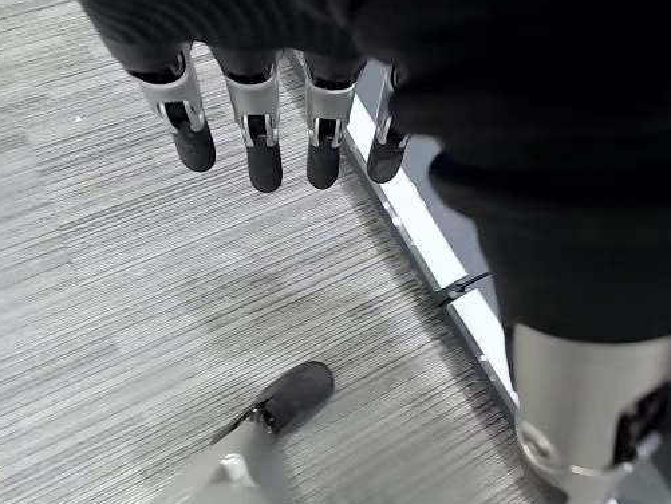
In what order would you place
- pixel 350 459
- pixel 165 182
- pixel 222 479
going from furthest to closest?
pixel 165 182, pixel 350 459, pixel 222 479

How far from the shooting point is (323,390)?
21.77 inches

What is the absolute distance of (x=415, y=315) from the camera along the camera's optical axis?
60.7 cm

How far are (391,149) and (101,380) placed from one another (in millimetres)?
530

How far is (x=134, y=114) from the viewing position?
63.6 centimetres

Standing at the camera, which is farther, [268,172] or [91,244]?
[91,244]

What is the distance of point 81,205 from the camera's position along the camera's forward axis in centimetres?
58.9

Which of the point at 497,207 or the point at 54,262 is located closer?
the point at 497,207

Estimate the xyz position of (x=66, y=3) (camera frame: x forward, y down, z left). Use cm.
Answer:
(67.0, -40.2, 43.5)

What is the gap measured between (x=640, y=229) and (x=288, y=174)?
0.614 meters

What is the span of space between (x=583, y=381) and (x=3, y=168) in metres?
0.743

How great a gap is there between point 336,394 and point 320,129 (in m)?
0.460

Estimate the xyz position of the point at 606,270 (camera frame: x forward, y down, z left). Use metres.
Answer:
(0.056, 0.002, -0.035)

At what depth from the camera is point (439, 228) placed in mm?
519

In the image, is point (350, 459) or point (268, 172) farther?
point (350, 459)

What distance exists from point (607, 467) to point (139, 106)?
716 millimetres

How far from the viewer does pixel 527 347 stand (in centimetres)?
6.9

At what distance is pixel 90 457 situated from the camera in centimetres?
50.9

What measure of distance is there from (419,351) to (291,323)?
18.4 cm

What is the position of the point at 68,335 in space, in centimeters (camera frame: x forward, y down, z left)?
(54.2, 11.0, 34.9)

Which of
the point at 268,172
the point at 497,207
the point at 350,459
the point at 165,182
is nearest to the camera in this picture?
the point at 497,207

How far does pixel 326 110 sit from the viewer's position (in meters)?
0.159

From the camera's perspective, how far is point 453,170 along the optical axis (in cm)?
6.3
